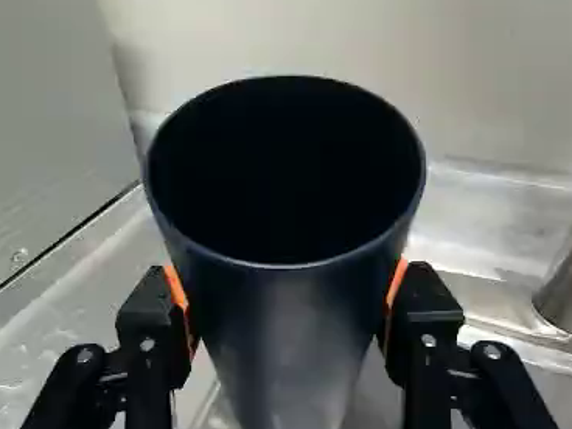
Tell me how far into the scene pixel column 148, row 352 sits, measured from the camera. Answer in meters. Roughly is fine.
0.12
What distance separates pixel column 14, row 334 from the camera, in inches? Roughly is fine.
13
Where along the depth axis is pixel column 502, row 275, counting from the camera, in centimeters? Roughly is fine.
38
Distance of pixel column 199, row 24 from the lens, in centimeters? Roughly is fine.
40
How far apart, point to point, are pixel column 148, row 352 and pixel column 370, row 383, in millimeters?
319
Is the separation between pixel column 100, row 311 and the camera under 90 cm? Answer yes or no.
yes
